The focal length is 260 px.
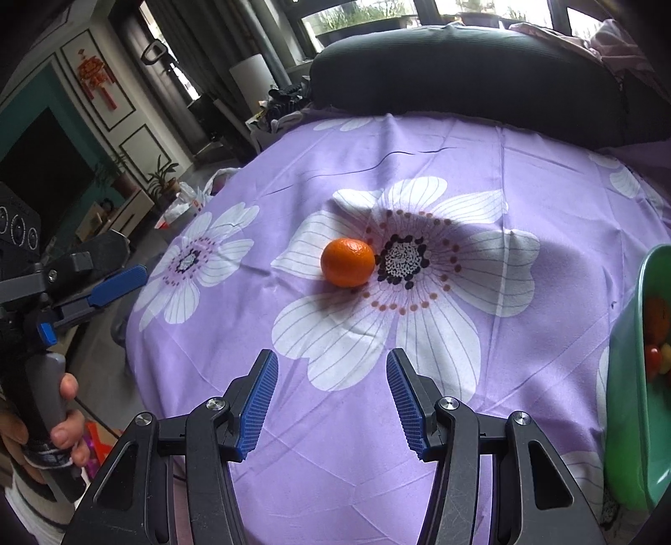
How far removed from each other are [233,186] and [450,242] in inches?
16.53

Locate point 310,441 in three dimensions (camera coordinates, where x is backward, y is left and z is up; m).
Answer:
(-0.150, 0.016, -0.102)

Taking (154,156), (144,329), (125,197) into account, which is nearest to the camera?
(144,329)

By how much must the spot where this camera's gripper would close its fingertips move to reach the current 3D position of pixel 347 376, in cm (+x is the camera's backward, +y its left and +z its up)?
(-5.2, -0.9, -2.8)

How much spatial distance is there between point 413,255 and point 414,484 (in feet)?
0.590

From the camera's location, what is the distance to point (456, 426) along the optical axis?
63mm

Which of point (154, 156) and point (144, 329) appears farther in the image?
point (154, 156)

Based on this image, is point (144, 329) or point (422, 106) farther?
point (422, 106)

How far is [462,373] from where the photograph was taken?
0.157m

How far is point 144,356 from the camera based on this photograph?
0.879 feet

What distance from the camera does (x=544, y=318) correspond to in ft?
0.471

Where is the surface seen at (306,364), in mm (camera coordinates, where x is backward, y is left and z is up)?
(-192, 21, -59)

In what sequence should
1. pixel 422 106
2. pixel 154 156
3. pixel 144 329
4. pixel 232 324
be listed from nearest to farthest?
1. pixel 232 324
2. pixel 144 329
3. pixel 422 106
4. pixel 154 156

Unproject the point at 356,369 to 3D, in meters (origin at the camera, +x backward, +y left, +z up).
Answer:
(-0.183, -0.016, -0.060)

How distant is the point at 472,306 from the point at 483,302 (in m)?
0.010

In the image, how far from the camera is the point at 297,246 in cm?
24.4

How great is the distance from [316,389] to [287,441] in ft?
0.146

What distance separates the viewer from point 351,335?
0.204 metres

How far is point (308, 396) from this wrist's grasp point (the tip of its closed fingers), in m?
0.064

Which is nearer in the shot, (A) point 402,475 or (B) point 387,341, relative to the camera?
(A) point 402,475

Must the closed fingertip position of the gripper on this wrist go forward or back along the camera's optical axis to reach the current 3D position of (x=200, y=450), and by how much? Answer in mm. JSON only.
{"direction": "back", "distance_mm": 76}

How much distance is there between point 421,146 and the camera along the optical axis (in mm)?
330

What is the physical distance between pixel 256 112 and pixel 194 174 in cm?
138.5

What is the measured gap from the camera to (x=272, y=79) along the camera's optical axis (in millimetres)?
872

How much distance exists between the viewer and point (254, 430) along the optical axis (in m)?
0.077

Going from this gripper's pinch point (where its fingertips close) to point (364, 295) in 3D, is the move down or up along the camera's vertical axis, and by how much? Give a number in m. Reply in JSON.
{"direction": "up", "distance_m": 0.030}

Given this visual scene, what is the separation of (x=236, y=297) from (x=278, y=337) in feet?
0.237
